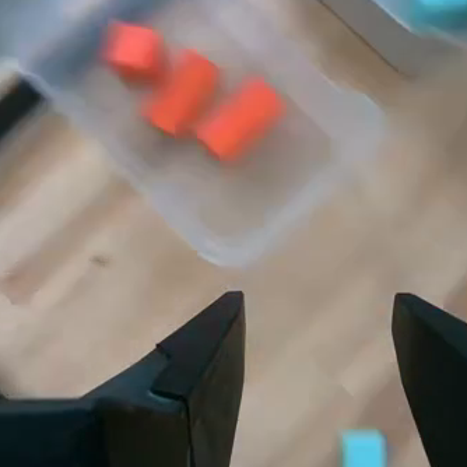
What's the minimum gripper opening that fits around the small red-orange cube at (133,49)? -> 39 mm.
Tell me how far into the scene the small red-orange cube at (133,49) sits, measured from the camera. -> 310 mm.
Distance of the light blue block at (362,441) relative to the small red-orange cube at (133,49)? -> 323 mm.
